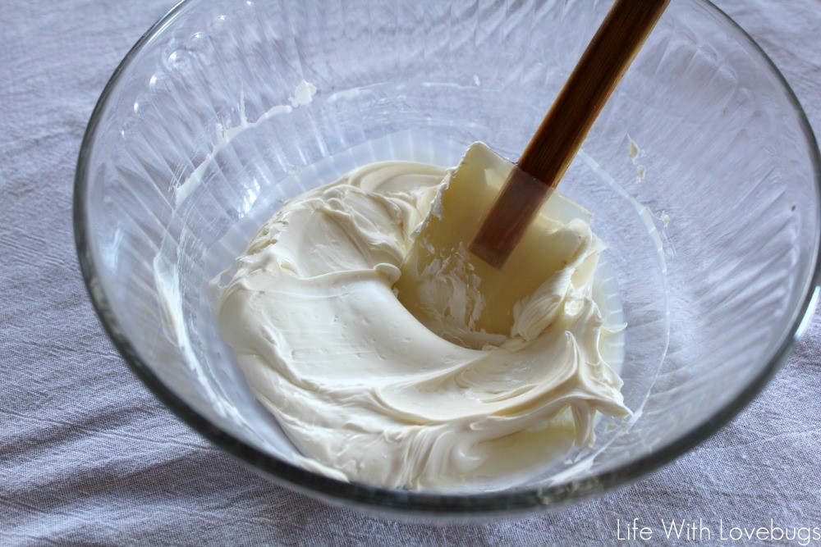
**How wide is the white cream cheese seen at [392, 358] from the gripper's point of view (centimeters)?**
14.5 cm

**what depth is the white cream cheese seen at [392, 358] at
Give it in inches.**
14.2 in

